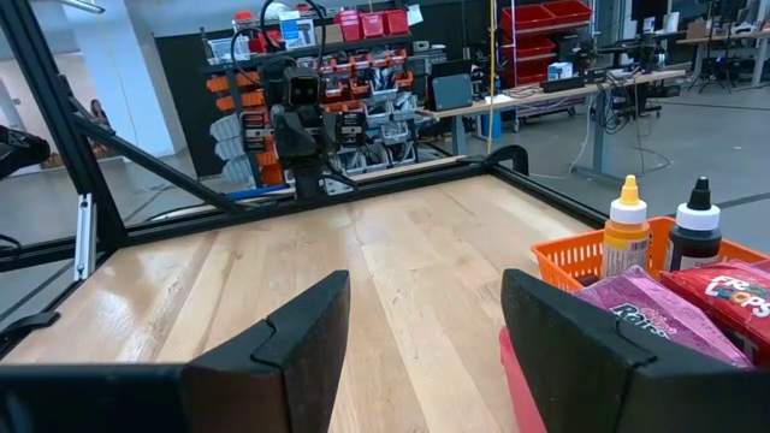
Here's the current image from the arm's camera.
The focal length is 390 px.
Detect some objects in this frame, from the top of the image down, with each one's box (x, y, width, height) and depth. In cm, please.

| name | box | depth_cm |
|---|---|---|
| red plastic bin | [383, 10, 26, 25] | 219.3 |
| red plastic bin | [360, 12, 25, 26] | 215.7 |
| red plastic bin | [516, 36, 40, 22] | 479.4 |
| wooden desk | [420, 70, 266, 115] | 303.4 |
| orange storage bin | [396, 71, 18, 17] | 230.6 |
| yellow glue bottle | [602, 176, 48, 102] | 33.5 |
| black glue bottle | [664, 177, 58, 94] | 30.8 |
| wooden desk | [2, 177, 586, 256] | 48.6 |
| orange plastic basket | [532, 216, 237, 76] | 37.9 |
| red candy bag | [661, 262, 109, 105] | 16.8 |
| purple candy bag | [574, 266, 177, 102] | 18.7 |

